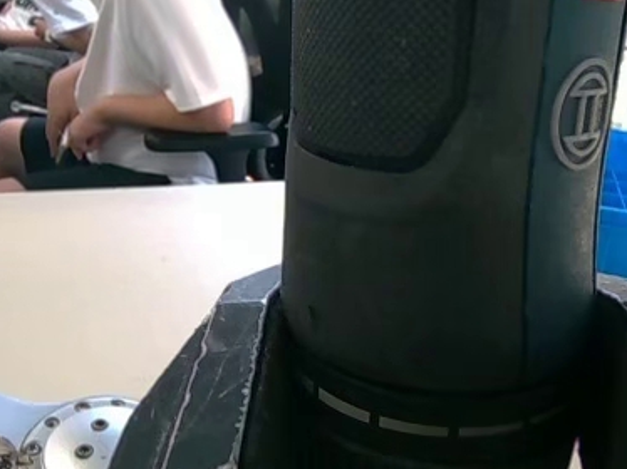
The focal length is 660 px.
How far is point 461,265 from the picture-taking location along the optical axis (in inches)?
2.50

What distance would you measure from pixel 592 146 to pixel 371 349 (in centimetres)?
3.1

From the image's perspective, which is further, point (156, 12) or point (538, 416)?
point (156, 12)

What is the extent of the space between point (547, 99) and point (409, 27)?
0.014 m

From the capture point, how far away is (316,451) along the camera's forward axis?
0.261ft

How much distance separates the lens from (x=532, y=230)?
6.3 cm

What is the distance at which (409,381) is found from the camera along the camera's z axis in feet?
0.227

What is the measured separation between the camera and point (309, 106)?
68 mm

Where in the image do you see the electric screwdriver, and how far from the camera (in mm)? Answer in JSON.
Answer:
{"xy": [458, 148], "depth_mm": 60}

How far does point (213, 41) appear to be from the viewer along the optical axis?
1.153m

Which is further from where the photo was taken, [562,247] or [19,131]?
[19,131]

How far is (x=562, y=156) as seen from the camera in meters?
0.061

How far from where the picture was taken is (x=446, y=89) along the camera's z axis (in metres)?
0.059

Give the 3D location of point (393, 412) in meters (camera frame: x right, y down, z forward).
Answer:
(0.009, 0.019, 0.071)

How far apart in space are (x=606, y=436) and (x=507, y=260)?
27 millimetres

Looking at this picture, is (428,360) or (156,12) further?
(156,12)

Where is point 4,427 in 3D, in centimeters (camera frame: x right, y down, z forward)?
(-11.2, 7.0, 25.4)
